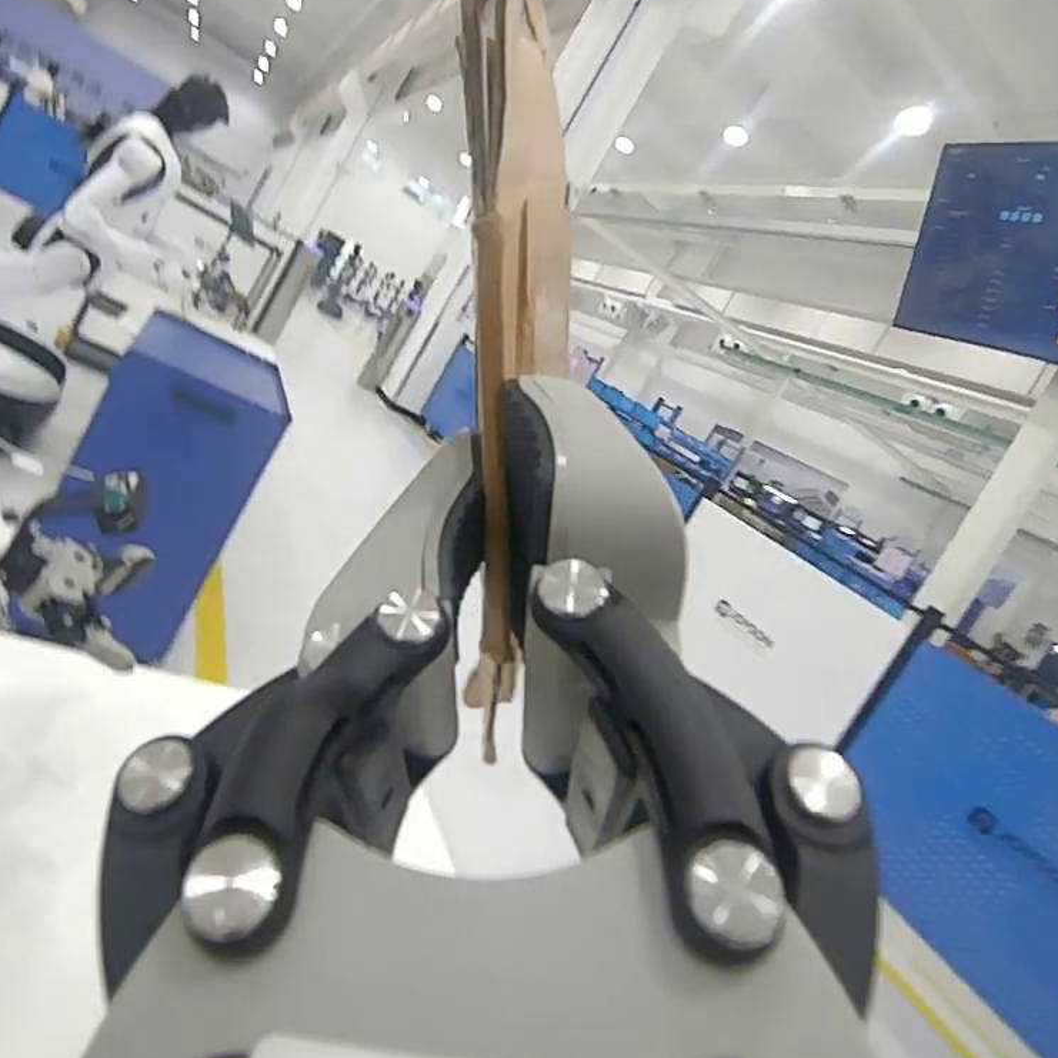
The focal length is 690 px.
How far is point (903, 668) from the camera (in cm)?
296.2
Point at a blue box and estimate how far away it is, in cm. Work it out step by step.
Pixel: (199, 413)
Edge pixels: (80, 444), (233, 525)
Span in the image = √((233 - 80)² + (525 - 444)²) = 173 px
Actual span ≈ 40.1 cm
Depth = focal length · actual span / span in the image = 690 · 40.1 / 173 = 159.9 cm
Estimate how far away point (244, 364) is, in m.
2.122
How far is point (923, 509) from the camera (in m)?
4.345
